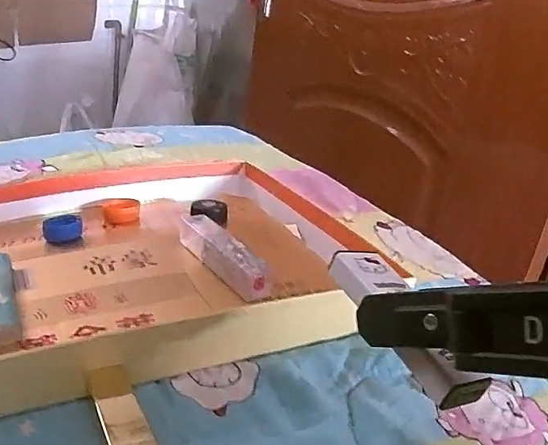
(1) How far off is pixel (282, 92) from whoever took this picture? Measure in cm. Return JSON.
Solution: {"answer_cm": 111.9}
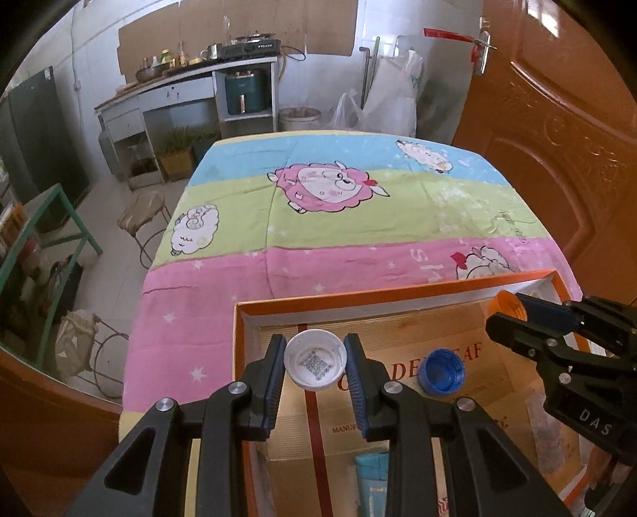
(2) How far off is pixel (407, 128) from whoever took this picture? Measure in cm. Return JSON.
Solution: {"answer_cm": 103.0}
